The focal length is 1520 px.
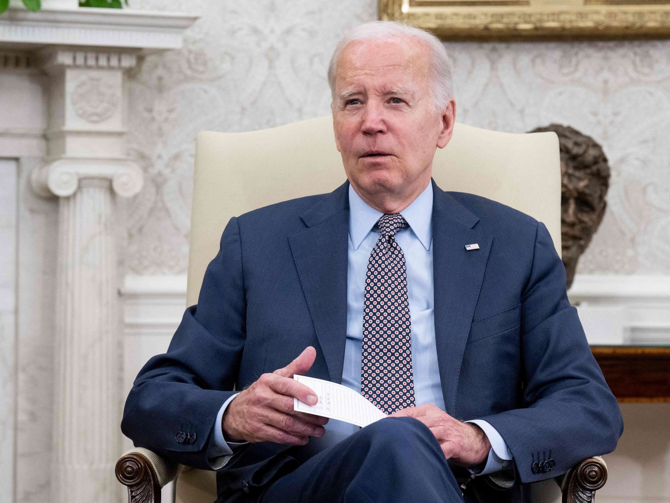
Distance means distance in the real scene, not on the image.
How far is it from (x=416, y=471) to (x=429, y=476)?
32 mm

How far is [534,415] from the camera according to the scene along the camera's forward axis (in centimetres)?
277

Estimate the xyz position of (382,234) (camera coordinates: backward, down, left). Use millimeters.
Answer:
(-3289, -37, -103)

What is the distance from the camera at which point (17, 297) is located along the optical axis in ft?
16.7

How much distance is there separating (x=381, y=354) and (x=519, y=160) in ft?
3.01

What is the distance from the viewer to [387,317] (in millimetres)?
3103

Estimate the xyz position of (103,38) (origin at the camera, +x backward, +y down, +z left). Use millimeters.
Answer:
(-4535, -632, 689)

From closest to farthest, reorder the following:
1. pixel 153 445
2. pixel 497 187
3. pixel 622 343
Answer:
pixel 153 445 → pixel 497 187 → pixel 622 343

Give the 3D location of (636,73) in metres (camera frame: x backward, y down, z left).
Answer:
(-5.25, -0.61, -1.04)

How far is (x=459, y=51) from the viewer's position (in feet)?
17.3

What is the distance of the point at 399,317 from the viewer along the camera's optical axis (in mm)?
3103

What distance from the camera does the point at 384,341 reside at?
10.1 feet

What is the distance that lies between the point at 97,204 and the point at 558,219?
1.67 metres

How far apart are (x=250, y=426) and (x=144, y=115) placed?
2694 mm

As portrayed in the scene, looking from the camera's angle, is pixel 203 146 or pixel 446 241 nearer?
pixel 446 241

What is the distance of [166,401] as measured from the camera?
2.88m

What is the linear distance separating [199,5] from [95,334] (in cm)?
122

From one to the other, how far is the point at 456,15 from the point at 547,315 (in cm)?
221

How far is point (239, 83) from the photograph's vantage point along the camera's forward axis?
207 inches

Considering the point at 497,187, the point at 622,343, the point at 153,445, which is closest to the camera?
the point at 153,445

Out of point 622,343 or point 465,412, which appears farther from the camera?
point 622,343

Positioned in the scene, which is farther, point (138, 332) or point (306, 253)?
point (138, 332)

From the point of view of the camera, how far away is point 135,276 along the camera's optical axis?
5231 millimetres
